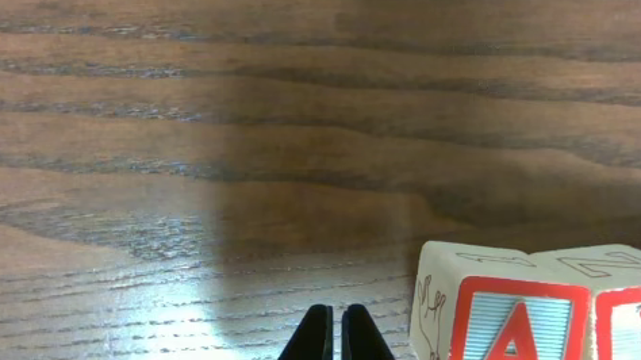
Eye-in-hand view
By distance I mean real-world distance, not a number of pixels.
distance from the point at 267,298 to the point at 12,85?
The point at 12,85 lies at a distance from the point at 267,298 of about 8.5 cm.
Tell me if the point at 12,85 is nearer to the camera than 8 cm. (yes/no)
no
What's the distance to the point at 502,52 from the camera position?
In camera coordinates, the point at 502,52 has a depth of 11.6 cm.
